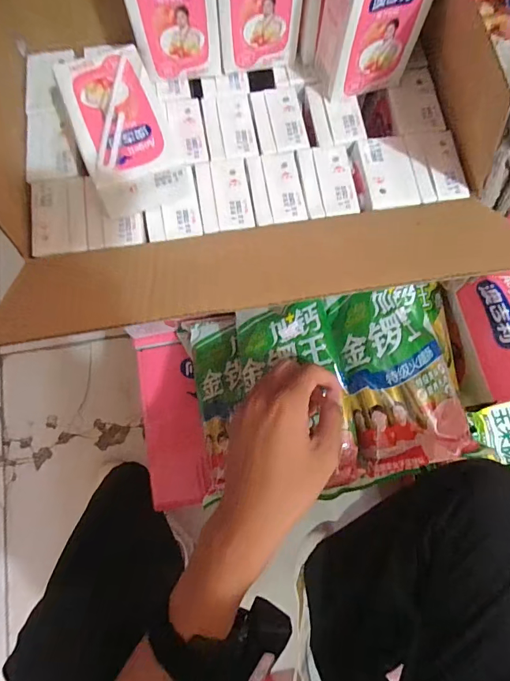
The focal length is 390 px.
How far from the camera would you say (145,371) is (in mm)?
506

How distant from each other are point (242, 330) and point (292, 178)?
148 millimetres

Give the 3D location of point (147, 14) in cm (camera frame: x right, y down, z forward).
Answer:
(-7.7, -23.6, 28.4)

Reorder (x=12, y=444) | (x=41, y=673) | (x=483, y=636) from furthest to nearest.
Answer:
(x=12, y=444) → (x=483, y=636) → (x=41, y=673)

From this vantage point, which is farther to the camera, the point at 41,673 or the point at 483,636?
the point at 483,636

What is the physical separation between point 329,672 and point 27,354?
821 mm

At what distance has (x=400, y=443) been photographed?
13.68 inches

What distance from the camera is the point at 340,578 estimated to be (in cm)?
63.3

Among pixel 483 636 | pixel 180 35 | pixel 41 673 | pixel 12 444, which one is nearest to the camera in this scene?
pixel 180 35

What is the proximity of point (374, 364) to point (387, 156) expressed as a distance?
0.173 metres

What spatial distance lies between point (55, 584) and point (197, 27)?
19.73 inches

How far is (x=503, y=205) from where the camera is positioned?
325 mm

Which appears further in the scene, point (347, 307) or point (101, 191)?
point (347, 307)

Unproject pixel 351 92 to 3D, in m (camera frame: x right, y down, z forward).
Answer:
(0.079, -0.205, 0.323)

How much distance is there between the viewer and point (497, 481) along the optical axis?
449mm

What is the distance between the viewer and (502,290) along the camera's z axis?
410mm

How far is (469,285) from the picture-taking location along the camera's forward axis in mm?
404

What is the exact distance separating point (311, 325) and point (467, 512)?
1.020ft

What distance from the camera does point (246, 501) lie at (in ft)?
0.910

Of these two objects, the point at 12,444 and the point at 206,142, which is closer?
the point at 206,142

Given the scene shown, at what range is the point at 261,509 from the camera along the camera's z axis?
10.78 inches

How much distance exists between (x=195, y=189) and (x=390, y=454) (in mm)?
283

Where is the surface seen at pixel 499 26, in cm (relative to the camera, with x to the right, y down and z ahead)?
(21.6, -27.6, 34.4)
